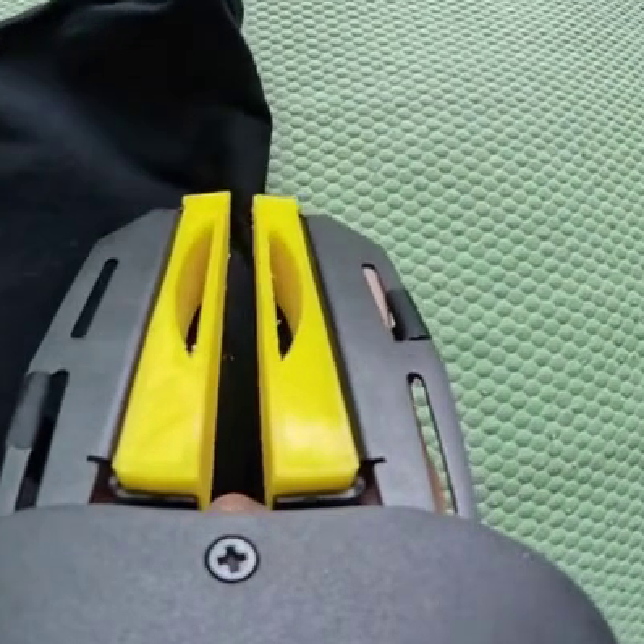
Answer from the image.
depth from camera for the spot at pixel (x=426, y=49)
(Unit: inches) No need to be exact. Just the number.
8

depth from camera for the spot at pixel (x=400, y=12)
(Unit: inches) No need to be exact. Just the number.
8

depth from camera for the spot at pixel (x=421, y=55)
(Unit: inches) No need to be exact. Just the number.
8

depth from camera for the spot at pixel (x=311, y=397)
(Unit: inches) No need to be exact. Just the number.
3

